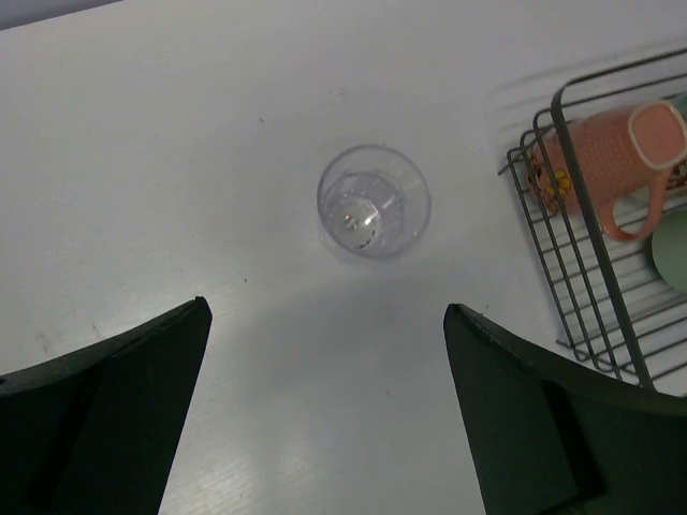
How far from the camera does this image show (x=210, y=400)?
13.58 inches

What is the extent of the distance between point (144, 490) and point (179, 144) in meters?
0.320

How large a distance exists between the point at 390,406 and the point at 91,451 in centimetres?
31.5

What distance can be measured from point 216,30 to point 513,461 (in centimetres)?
41.7

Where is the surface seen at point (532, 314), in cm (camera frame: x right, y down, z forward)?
(18.5, 5.3, 40.4)

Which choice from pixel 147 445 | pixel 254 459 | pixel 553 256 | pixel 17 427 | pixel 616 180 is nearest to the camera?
pixel 17 427

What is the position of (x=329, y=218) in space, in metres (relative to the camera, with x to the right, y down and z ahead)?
(-0.012, -0.038, 0.379)

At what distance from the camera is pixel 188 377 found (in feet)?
0.433

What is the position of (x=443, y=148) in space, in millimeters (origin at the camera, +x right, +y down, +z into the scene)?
(100, -109, 409)

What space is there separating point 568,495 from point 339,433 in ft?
1.023

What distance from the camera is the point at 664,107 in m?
0.302

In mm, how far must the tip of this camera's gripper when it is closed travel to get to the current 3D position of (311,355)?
225

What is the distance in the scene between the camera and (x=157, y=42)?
0.372 metres

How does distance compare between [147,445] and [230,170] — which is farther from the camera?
[230,170]

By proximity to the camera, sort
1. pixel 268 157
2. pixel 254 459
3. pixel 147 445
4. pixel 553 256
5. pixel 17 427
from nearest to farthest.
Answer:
pixel 17 427, pixel 147 445, pixel 254 459, pixel 268 157, pixel 553 256

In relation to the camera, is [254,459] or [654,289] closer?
[254,459]

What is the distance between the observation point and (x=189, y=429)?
33.9cm

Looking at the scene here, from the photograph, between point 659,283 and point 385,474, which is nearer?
point 385,474

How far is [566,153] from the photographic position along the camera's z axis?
1.011 feet

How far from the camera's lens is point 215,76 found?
14.88 inches

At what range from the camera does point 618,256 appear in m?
0.428

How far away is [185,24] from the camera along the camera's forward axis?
378mm

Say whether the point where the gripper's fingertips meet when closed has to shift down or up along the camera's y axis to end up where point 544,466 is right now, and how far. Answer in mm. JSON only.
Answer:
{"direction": "down", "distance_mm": 20}

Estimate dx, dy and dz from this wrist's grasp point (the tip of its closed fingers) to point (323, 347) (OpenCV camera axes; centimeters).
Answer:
(-1.0, 5.8, 21.7)

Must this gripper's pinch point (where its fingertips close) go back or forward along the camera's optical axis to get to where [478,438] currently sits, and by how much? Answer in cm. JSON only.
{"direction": "back", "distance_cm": 3.5}

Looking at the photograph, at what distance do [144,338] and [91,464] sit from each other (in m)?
0.030

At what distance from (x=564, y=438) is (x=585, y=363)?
1.311ft
